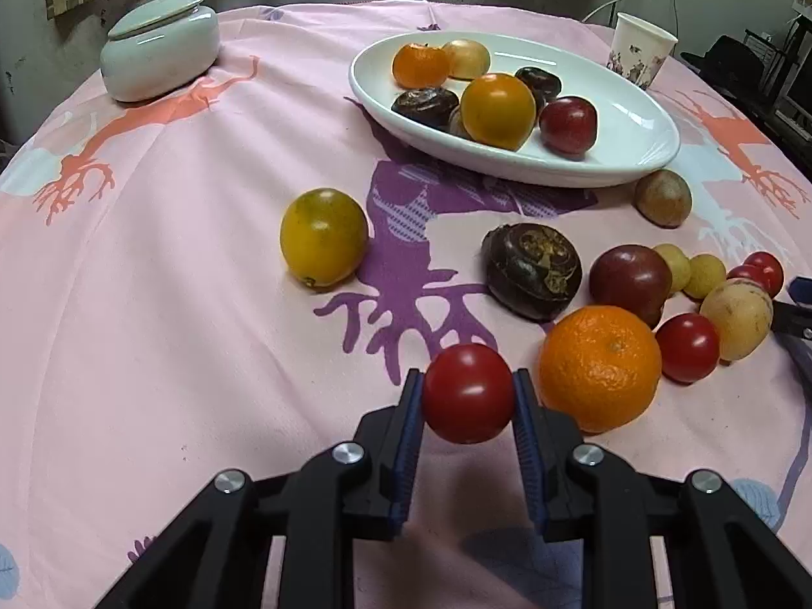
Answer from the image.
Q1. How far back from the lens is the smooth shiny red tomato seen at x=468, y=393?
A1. Approximately 0.10 metres

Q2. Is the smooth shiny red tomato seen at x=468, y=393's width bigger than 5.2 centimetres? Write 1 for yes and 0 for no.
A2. 0

